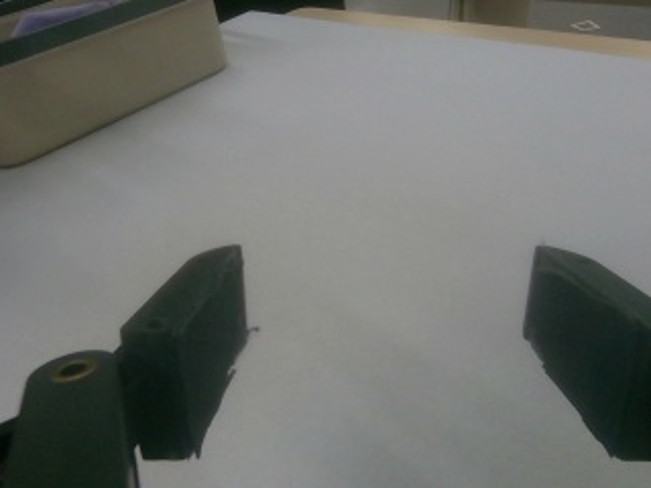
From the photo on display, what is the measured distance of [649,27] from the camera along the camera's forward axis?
189.3 centimetres

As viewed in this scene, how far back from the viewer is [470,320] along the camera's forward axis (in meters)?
0.194

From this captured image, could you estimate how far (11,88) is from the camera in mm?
357

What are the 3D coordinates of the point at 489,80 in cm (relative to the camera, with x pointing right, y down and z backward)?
(13.7, -13.7, -36.2)

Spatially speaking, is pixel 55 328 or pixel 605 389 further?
pixel 55 328

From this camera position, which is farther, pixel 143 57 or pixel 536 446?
pixel 143 57

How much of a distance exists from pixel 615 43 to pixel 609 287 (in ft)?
1.518

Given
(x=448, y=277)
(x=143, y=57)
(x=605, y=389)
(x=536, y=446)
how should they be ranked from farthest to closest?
(x=143, y=57) > (x=448, y=277) > (x=536, y=446) > (x=605, y=389)

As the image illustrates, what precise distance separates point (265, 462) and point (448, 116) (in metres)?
0.267

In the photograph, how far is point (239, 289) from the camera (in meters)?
0.096

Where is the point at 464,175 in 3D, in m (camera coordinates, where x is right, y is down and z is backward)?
(0.087, -0.043, -0.272)

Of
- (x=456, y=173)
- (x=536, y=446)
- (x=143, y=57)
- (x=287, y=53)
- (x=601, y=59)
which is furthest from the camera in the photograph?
(x=287, y=53)

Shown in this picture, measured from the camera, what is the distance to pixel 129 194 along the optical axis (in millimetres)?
324

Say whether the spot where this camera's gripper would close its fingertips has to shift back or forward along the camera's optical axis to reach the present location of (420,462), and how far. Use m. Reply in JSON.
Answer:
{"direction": "forward", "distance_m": 0.043}

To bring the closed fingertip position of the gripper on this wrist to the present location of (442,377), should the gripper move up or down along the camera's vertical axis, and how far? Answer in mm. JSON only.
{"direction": "down", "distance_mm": 47}

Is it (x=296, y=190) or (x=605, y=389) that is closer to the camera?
(x=605, y=389)

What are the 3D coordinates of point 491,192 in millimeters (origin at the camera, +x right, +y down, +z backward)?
(98, -31, -256)

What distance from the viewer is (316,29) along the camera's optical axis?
0.535 metres

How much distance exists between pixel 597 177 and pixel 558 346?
21.0 cm

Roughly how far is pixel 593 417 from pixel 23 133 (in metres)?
0.439

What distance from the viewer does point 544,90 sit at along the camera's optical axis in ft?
1.092

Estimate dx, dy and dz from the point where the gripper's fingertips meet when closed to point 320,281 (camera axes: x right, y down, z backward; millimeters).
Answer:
(-17, 13, -116)

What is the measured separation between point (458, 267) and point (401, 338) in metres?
0.050

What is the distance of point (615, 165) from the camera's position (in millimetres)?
254

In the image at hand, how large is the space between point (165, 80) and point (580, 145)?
1.214ft

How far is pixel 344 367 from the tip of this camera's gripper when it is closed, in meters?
0.090

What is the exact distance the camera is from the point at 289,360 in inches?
7.72
